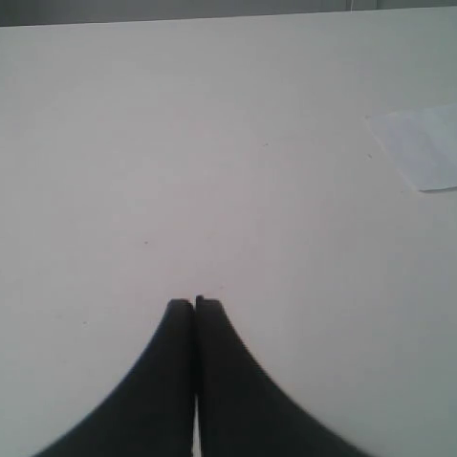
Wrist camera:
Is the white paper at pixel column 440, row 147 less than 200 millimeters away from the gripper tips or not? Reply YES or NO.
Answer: NO
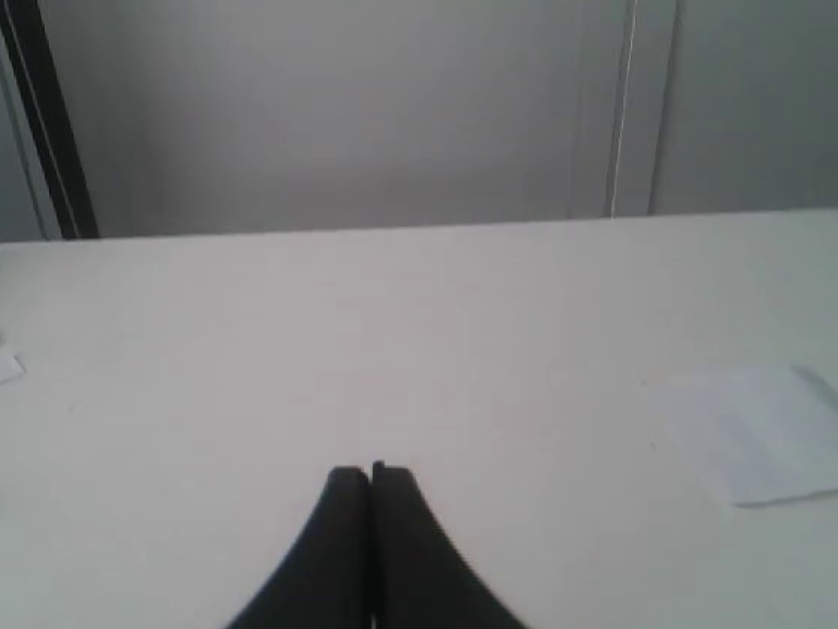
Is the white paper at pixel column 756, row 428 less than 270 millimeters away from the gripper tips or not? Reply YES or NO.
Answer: NO
